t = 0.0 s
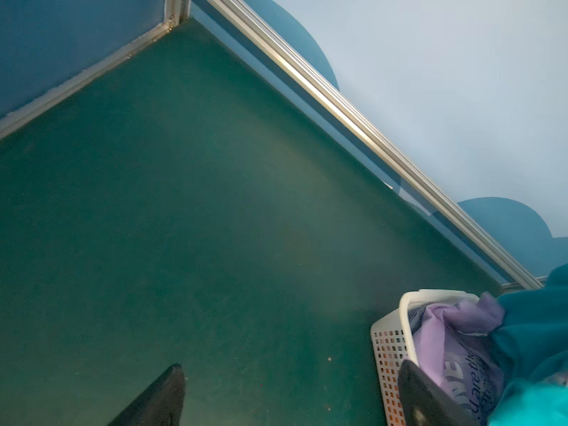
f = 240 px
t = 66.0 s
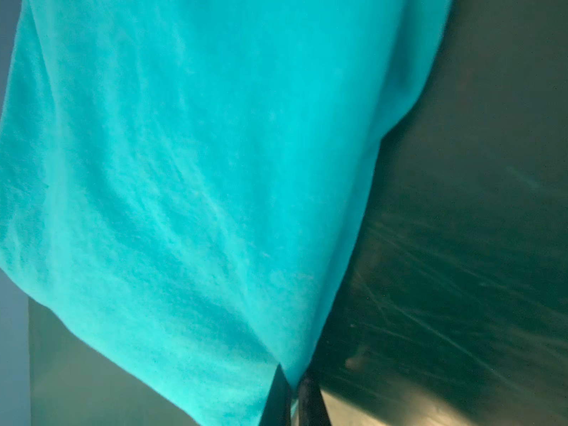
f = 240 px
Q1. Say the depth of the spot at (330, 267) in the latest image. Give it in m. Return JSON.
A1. {"value_m": 0.077}

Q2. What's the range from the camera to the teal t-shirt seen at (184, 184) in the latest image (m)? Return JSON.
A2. {"value_m": 0.082}

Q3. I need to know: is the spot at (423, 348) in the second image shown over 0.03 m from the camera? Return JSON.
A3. {"value": true}

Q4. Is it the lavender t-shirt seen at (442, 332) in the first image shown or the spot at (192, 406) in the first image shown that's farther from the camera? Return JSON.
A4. {"value": "lavender t-shirt seen at (442, 332) in the first image shown"}

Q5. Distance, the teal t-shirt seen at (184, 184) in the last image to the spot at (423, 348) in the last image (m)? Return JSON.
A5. {"value_m": 0.093}

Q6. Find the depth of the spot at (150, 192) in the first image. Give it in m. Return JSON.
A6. {"value_m": 0.322}

